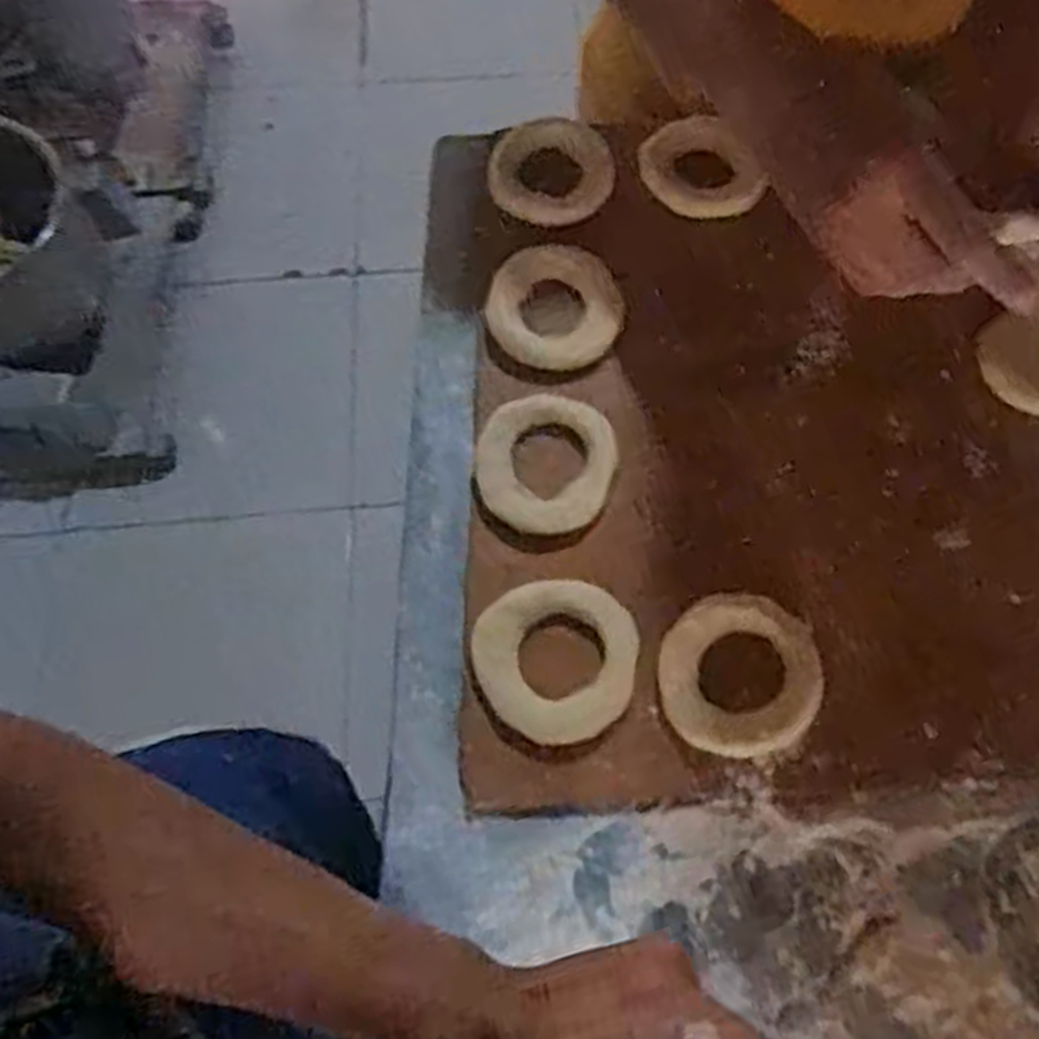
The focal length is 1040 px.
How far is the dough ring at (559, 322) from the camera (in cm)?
62.5
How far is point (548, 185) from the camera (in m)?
0.646
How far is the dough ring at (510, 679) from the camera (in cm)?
52.6
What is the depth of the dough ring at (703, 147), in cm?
66.0
